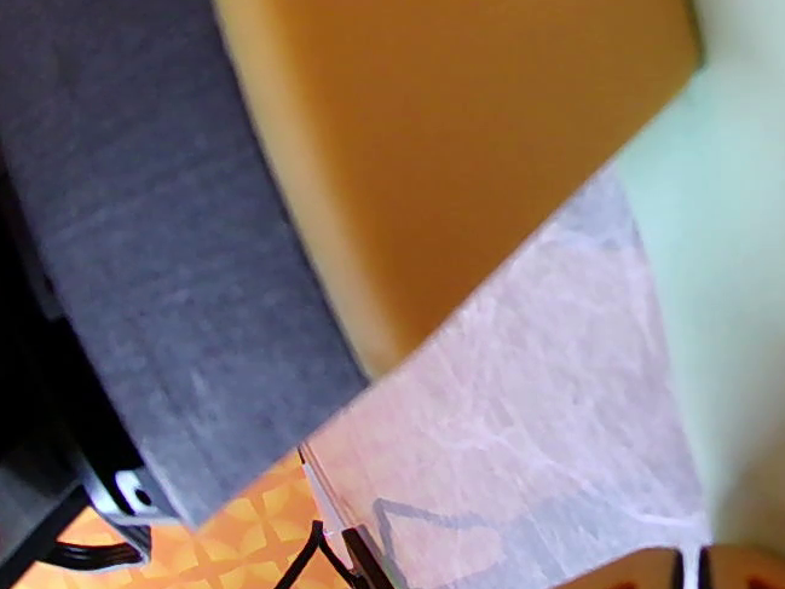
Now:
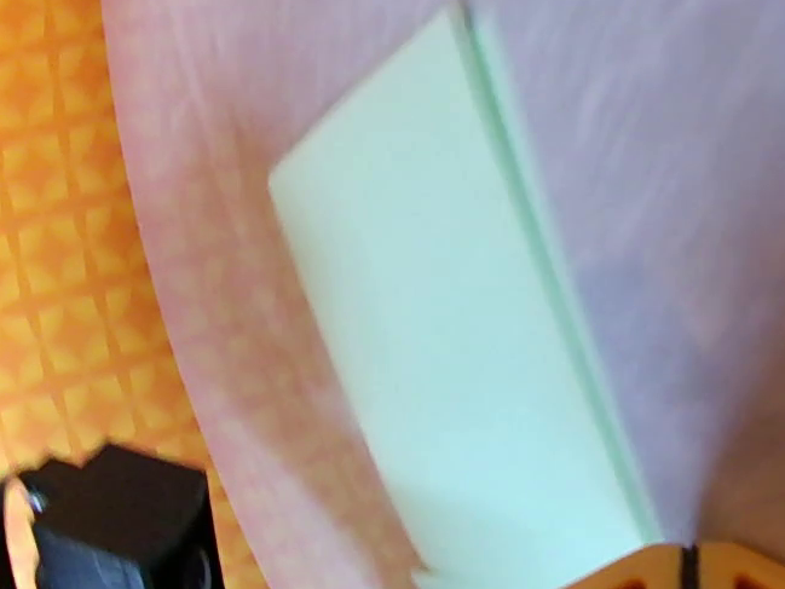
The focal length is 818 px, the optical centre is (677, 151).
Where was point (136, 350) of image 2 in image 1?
hidden
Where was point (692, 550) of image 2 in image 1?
on the gripper
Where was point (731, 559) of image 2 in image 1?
on the gripper
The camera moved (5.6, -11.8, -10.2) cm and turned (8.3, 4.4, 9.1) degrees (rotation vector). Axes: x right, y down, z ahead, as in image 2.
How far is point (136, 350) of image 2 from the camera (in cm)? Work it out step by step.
Same point in image 1: hidden, so can't triangulate
Depth: about 57.8 cm
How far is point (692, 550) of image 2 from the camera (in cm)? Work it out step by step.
Same point in image 1: it moves with the camera, so can't triangulate
Depth: about 8.4 cm
